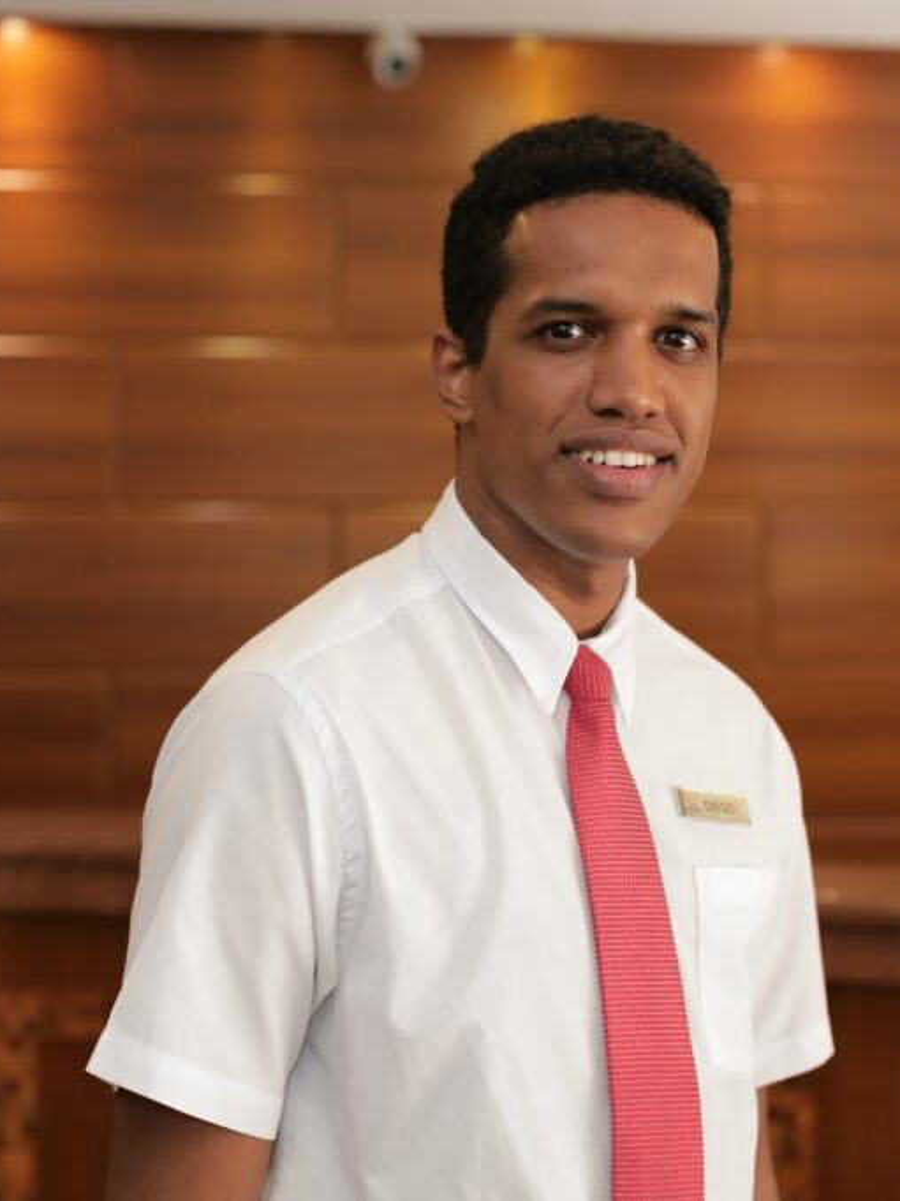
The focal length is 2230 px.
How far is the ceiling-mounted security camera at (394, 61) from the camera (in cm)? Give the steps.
Edges: (392, 25), (392, 90)
Real span ≈ 16.7 cm
Span in the image = 90 − 25 = 65 px
Distance = focal length × real span ÷ span in the image = 2230 × 16.7 ÷ 65 = 572.9 cm
